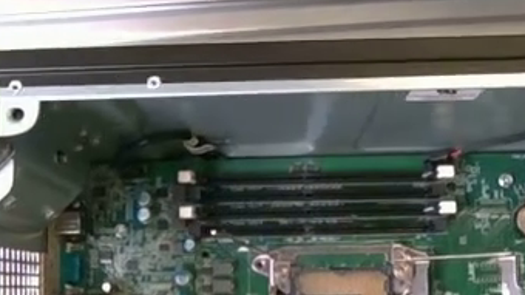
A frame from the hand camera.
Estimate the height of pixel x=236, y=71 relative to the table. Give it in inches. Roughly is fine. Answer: Its height is 7 inches.
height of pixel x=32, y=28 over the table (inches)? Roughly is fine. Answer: Its height is 0 inches.
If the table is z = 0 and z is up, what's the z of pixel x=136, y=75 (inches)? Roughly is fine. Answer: It's 6 inches up.
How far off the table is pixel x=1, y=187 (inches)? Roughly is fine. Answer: It's 6 inches up.
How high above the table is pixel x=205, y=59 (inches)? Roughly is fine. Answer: Its height is 7 inches.
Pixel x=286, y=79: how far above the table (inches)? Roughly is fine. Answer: It's 7 inches up.
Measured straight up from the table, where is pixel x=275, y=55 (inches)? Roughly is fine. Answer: It's 7 inches up.
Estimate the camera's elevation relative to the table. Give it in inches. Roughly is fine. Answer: It's 15 inches up.
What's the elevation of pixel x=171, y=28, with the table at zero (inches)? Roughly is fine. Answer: It's 0 inches up.
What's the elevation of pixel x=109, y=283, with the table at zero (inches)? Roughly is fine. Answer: Its height is 1 inch.
